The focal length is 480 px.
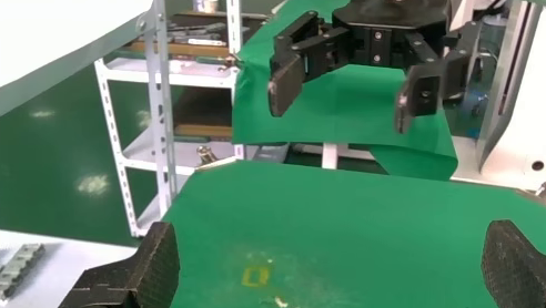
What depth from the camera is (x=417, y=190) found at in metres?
0.77

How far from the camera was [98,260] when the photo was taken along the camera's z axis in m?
0.76

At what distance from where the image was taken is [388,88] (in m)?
1.30

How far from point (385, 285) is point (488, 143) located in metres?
1.51

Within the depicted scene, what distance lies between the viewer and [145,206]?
6.998 ft

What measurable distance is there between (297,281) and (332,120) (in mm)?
829

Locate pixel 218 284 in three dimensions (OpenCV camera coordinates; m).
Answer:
(-0.064, 0.154, 0.560)

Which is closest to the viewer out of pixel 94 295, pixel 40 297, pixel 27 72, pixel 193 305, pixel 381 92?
pixel 94 295

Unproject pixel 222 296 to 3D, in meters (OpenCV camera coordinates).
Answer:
(-0.057, 0.164, 0.543)

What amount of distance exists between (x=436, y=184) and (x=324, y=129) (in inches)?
23.70

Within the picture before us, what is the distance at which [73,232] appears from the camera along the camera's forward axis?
2021 millimetres

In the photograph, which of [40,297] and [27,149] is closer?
[40,297]

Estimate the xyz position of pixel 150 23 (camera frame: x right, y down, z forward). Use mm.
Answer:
(-145, -154, 601)

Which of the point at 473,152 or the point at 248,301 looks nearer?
the point at 248,301

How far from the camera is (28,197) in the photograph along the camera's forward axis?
2218mm

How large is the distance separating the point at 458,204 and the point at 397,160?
63.2 centimetres

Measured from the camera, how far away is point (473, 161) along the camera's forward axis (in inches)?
79.03

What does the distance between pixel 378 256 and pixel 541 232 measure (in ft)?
0.84

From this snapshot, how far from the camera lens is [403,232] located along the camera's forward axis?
2.172 feet

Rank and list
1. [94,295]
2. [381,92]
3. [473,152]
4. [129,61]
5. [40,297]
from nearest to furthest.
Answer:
[94,295] → [40,297] → [381,92] → [129,61] → [473,152]

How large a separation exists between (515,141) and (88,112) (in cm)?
239.5

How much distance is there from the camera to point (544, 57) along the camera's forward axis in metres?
1.65

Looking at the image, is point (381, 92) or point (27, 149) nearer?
point (381, 92)
